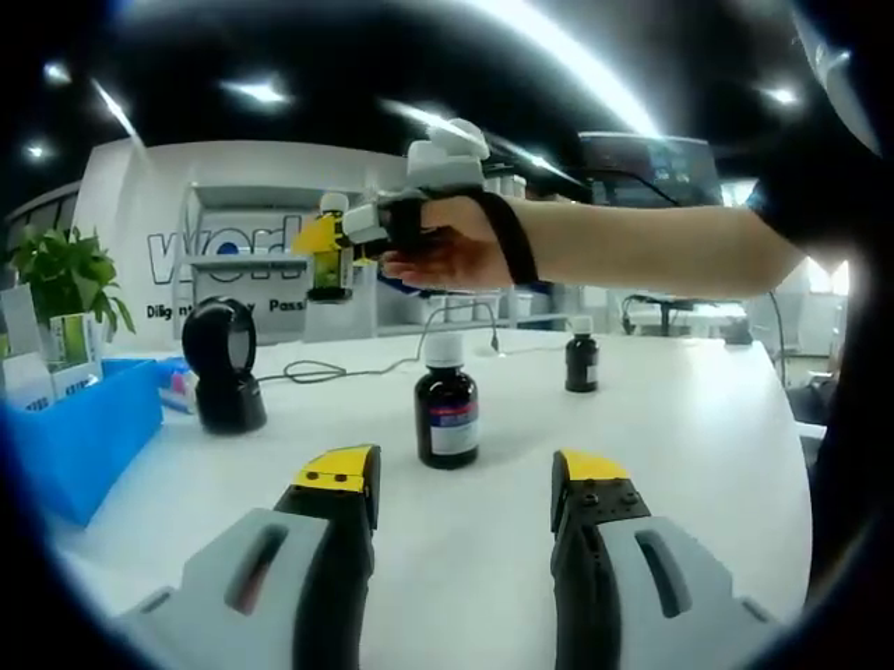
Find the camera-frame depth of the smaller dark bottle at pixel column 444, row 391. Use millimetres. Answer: The depth is 216mm.
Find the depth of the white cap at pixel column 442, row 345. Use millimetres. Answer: The depth is 226mm.
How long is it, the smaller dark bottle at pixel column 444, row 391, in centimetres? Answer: It's about 10.7cm long.
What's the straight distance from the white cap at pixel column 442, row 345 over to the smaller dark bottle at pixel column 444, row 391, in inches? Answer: Somewhere around 1.4in.
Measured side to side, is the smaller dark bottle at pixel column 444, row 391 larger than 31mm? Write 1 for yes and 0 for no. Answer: 1
